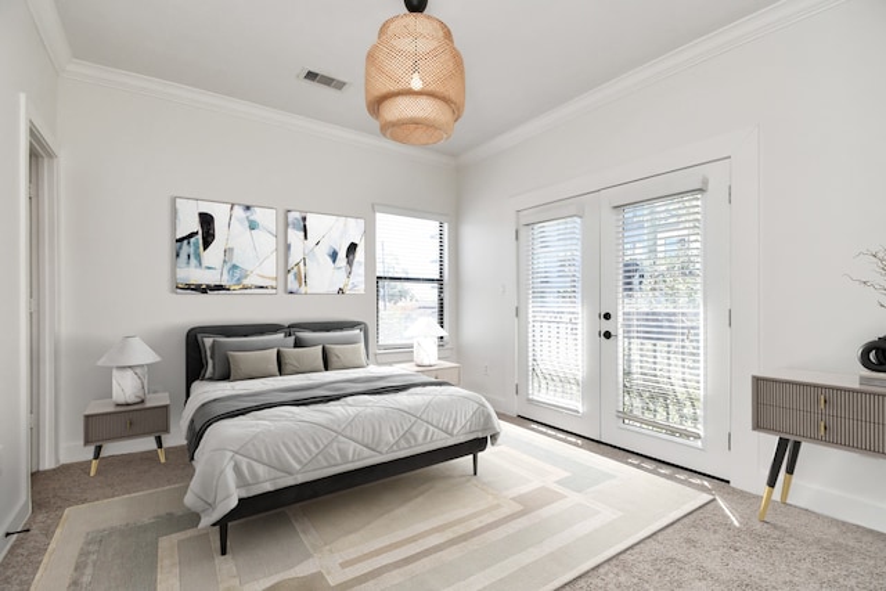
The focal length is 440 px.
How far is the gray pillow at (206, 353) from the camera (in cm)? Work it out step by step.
Opposite edges: (208, 334), (208, 378)
Actual size ≈ 35.7 cm
Apparent size = 378 − 334 = 44 px
Distance = focal length × actual size ÷ apparent size = 440 × 35.7 ÷ 44 = 357.0 cm
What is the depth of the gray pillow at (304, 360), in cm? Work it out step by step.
Opposite edges: (278, 362), (323, 358)
Actual size ≈ 36.8 cm
Apparent size = √((323 − 278)² + (362 − 358)²) = 45 px
Distance = focal length × actual size ÷ apparent size = 440 × 36.8 ÷ 45 = 359.8 cm
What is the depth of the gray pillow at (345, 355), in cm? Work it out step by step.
Opposite edges: (325, 357), (366, 354)
Actual size ≈ 36.2 cm
Apparent size = √((366 − 325)² + (357 − 354)²) = 41 px
Distance = focal length × actual size ÷ apparent size = 440 × 36.2 ÷ 41 = 388.5 cm
